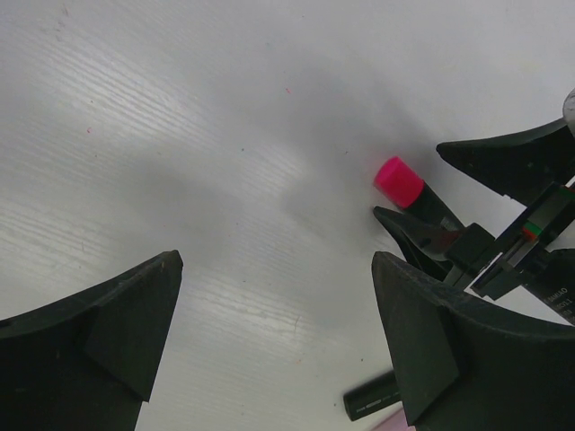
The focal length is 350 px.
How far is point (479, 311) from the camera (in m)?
0.082
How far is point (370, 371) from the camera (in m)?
0.303
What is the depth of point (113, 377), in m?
0.095
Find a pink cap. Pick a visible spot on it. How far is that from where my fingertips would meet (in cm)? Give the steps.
Where the fingertips would meet: at (276, 258), depth ≈ 14.9 cm
Pink cap: at (396, 180), depth ≈ 25.9 cm
Forward = object depth - fingertip depth = 25.9 - 14.9 = 11.0 cm
Right of the fingertips ≈ 8.5 cm
Down from the fingertips ≈ -4.6 cm
Straight-line distance = sqrt(forward^2 + right^2 + down^2) = sqrt(11.0^2 + 8.5^2 + (-4.6)^2) = 14.6 cm
